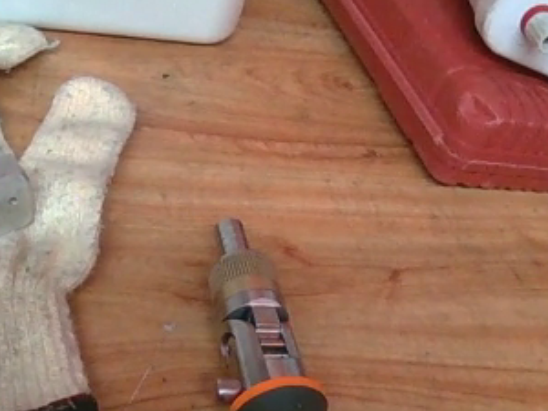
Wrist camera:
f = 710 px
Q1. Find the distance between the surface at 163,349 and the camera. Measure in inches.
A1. 8.1 inches

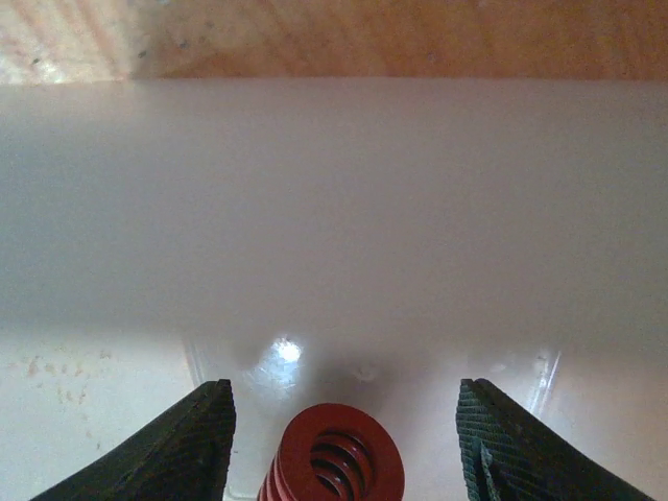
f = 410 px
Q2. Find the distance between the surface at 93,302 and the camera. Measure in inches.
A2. 4.0 inches

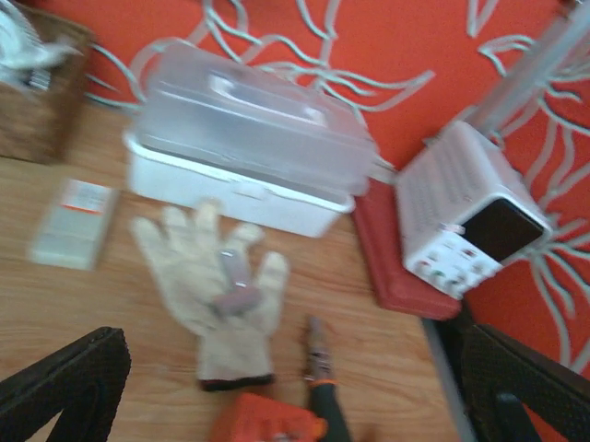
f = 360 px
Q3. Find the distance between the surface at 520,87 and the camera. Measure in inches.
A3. 20.1 inches

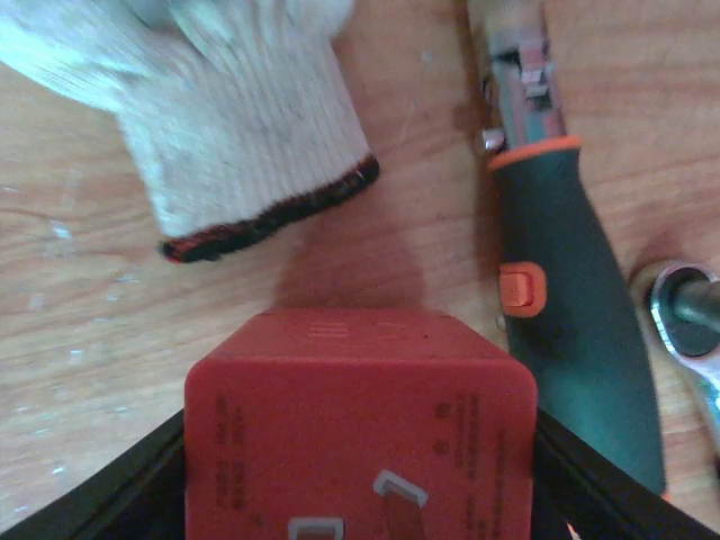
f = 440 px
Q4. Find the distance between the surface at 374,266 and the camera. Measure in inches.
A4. 5.6 inches

